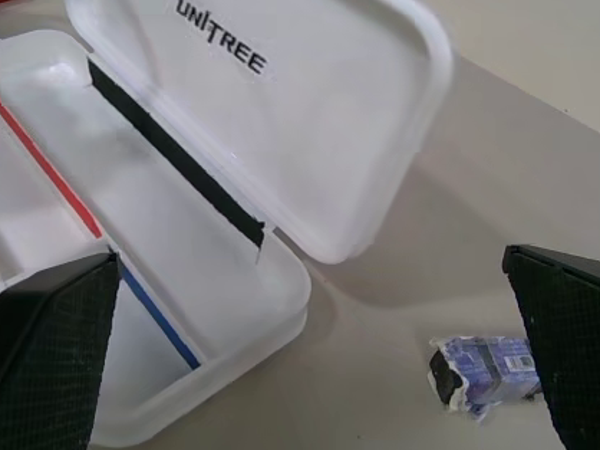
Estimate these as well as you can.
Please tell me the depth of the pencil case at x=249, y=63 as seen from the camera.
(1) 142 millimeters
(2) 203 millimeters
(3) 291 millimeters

(2) 203 millimeters

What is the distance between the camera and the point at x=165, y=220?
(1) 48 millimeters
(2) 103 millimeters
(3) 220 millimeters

(3) 220 millimeters

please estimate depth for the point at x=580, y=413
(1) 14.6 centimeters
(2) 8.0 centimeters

(2) 8.0 centimeters

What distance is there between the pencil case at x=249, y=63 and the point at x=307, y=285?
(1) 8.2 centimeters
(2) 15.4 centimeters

(1) 8.2 centimeters

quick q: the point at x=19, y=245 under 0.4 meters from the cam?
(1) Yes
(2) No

(1) Yes

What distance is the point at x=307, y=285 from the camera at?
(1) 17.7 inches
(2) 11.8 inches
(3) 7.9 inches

(3) 7.9 inches

